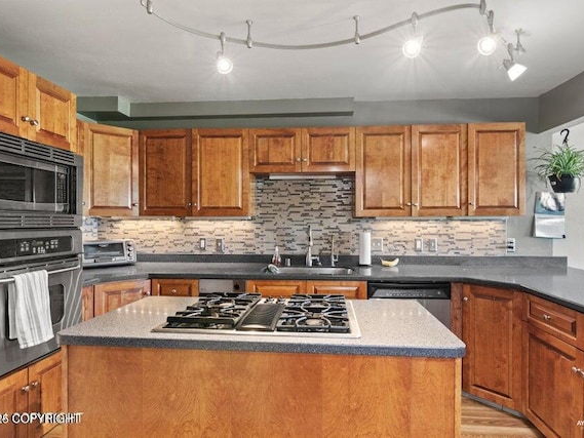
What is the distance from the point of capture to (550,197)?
3194 millimetres

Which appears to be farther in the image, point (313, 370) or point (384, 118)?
point (384, 118)

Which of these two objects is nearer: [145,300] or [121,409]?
[121,409]

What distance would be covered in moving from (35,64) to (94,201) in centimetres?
107

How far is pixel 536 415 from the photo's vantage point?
223 centimetres

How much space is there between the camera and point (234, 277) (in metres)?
2.91

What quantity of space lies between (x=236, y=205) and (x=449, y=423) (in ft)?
7.85

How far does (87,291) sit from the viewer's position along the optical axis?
2.67 m

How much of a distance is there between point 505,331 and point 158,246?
2990 millimetres

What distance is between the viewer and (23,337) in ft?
6.37

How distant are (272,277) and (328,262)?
74cm

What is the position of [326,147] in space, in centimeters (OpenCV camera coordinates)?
(30, -61, 318)

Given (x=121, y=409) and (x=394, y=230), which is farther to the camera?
(x=394, y=230)

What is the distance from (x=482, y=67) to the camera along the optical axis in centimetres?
262

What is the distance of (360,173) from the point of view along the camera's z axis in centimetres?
315

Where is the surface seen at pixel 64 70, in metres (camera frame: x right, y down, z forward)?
(-1.67, -1.09, 2.77)

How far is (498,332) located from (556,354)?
0.50 meters

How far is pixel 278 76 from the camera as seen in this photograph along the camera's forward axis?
282 centimetres

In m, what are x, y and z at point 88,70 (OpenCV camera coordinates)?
(-1.49, -1.09, 2.77)

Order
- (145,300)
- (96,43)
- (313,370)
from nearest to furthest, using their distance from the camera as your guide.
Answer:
1. (313,370)
2. (145,300)
3. (96,43)

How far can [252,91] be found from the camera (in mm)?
3177

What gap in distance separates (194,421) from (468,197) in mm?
2638

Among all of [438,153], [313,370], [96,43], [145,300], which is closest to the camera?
[313,370]
